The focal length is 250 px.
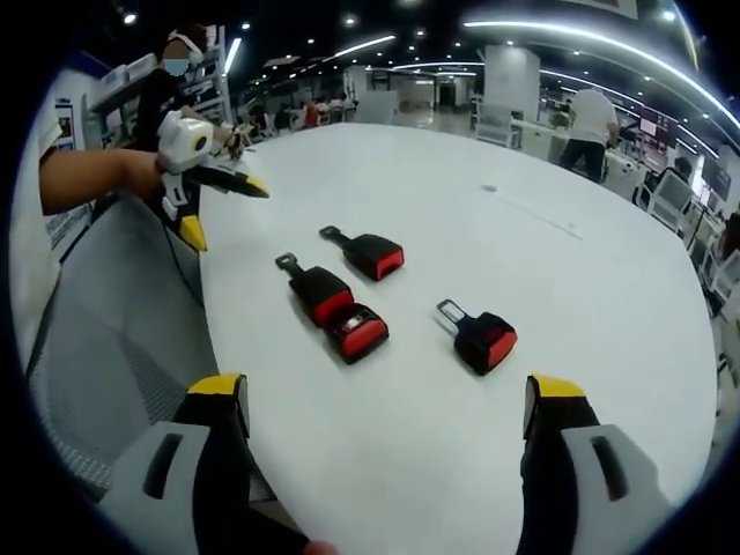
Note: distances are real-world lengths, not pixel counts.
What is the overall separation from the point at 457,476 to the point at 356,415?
0.348 feet

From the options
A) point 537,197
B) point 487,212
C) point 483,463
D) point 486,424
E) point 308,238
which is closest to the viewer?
point 483,463

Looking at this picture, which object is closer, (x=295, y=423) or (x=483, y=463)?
(x=483, y=463)

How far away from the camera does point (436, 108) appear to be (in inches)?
179.96

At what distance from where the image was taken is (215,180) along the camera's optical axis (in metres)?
0.287

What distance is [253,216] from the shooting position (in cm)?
50.2

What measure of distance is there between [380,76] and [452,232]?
6095 mm

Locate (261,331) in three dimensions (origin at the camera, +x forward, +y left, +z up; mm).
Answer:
(267, 138, -66)

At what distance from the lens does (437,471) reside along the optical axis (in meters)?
0.150

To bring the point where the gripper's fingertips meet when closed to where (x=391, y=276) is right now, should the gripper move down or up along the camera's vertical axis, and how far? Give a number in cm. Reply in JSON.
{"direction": "up", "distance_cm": 6.1}

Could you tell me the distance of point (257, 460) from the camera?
153mm

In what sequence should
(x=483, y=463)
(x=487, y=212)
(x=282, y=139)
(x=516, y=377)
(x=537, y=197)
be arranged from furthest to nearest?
1. (x=282, y=139)
2. (x=537, y=197)
3. (x=487, y=212)
4. (x=516, y=377)
5. (x=483, y=463)

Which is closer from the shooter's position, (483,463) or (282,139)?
(483,463)

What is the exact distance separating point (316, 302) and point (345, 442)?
0.470 ft

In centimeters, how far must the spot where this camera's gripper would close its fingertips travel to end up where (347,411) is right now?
9.9

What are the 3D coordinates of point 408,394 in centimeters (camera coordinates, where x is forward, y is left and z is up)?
(20.9, -2.9, -11.0)

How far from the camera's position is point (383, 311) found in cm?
28.8

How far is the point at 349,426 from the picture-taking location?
186mm

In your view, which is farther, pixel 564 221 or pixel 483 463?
pixel 564 221

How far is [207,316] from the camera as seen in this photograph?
283 mm

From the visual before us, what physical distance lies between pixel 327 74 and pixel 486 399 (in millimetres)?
6142

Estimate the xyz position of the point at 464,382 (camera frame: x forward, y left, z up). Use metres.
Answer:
(0.214, -0.085, -0.103)

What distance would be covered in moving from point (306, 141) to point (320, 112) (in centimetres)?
363.0

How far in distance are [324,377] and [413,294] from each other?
15.0 centimetres

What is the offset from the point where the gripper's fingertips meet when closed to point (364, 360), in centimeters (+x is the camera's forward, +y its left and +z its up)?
(11.3, 1.6, -2.3)

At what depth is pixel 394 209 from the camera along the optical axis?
0.495 metres

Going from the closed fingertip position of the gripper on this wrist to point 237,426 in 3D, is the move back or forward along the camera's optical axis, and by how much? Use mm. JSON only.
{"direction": "back", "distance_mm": 63}
